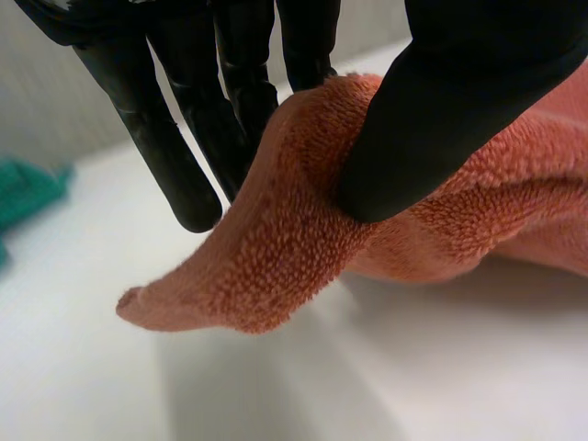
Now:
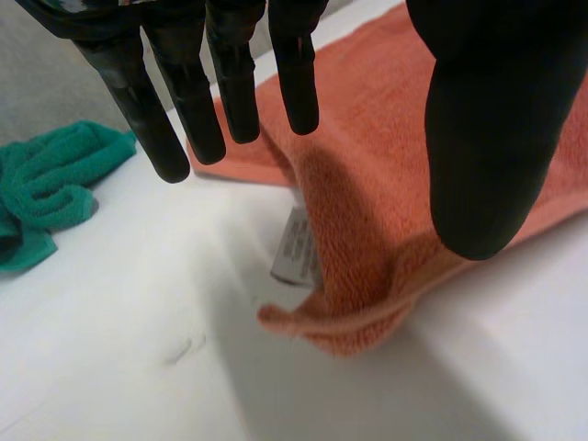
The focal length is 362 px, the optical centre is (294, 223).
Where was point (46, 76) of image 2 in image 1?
out of view
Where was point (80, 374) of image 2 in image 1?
out of view
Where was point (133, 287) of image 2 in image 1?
[31, 398]
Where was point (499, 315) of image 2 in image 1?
out of view
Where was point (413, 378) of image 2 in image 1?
out of view
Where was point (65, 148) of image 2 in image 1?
out of view
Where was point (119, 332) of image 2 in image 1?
out of view
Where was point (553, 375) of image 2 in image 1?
out of view
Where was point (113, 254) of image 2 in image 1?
[16, 343]
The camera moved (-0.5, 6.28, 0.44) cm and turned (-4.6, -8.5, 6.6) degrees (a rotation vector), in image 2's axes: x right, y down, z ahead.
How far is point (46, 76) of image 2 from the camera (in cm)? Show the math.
Match in image 1: out of view, so can't triangulate
Depth by eye ~ 57.5 cm
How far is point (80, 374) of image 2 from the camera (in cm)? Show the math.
Match in image 1: out of view, so can't triangulate
Depth by eye ~ 20.6 cm
